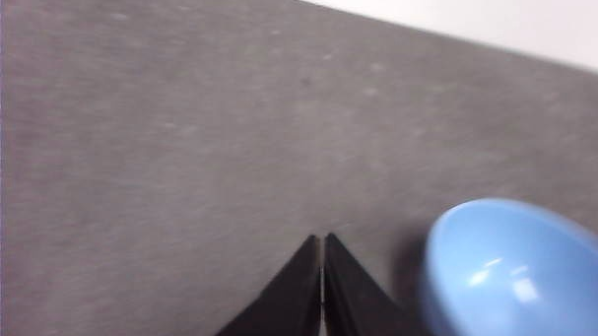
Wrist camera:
the blue bowl @ <527, 289> position wrt fingertips:
Right: 13.2 centimetres, down: 12.1 centimetres, forward: 13.4 centimetres
